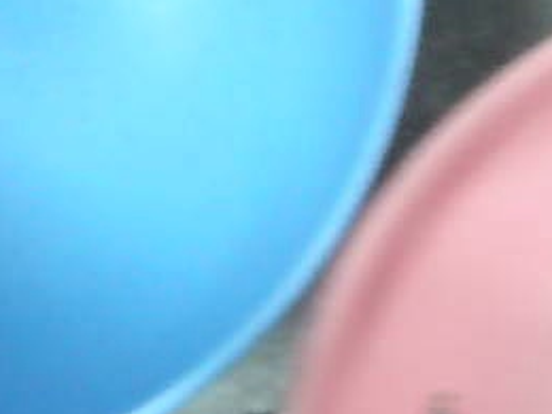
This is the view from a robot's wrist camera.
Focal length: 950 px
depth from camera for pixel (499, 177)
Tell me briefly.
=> Estimated at 16.2 cm.
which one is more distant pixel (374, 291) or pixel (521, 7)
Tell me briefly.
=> Pixel (521, 7) sits farther back.
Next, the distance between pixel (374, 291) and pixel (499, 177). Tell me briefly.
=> Somewhere around 3.7 cm.
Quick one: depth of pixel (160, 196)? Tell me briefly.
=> Estimated at 17.7 cm.
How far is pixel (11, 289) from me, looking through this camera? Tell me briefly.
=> Pixel (11, 289) sits about 17.5 cm away.
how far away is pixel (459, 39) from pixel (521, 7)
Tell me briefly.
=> About 1.5 cm apart.
